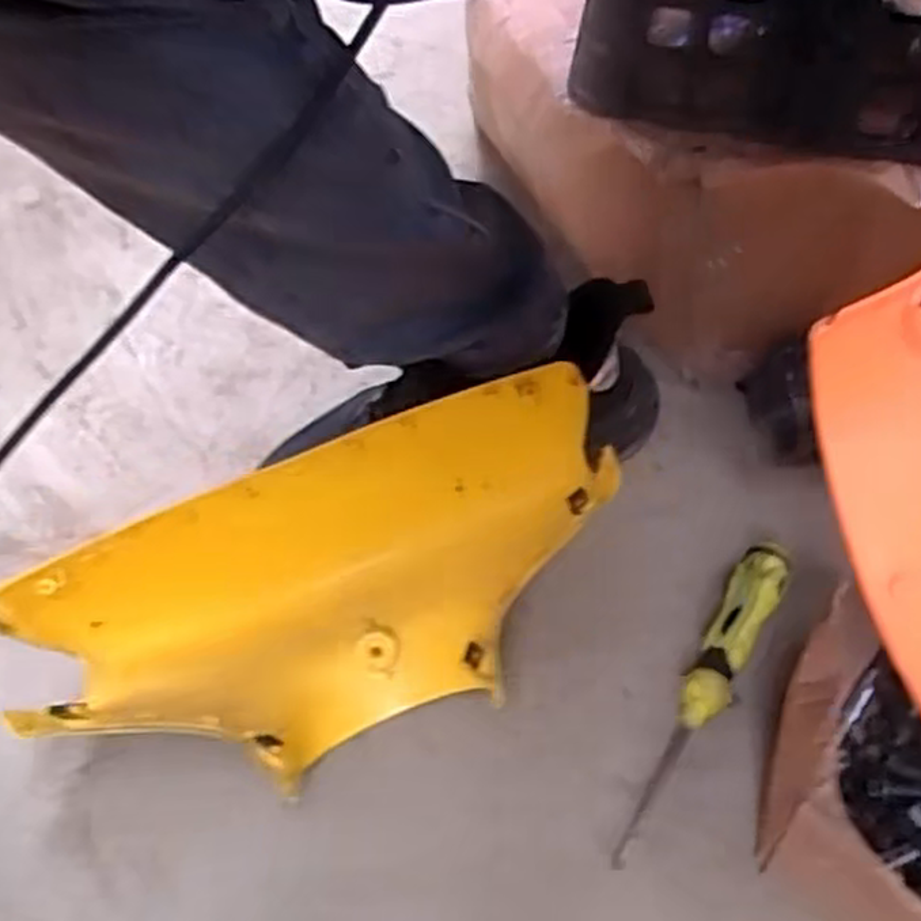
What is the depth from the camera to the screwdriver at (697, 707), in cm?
52.7
